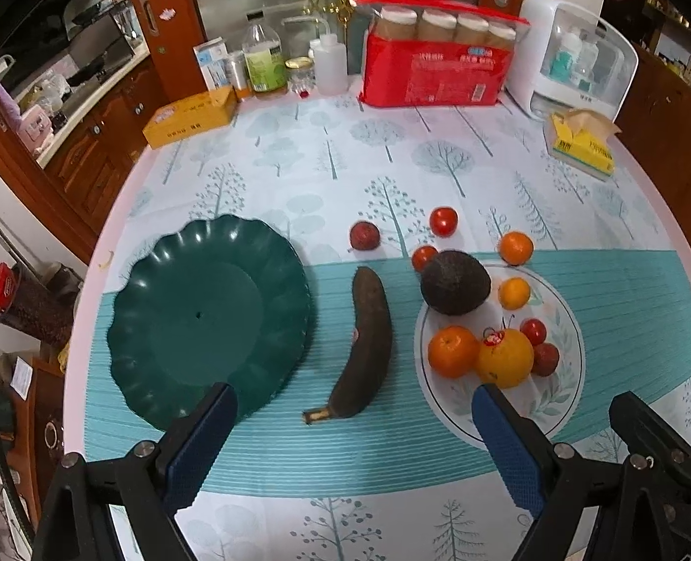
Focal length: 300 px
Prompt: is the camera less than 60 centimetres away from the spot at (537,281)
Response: yes

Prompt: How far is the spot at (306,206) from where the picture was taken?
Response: 35.6 centimetres

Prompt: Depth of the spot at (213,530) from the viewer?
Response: 18.6 centimetres

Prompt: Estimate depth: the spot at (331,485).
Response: 21.0 centimetres

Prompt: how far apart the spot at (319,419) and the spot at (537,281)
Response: 27.3 centimetres

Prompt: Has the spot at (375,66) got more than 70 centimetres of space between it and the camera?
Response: no

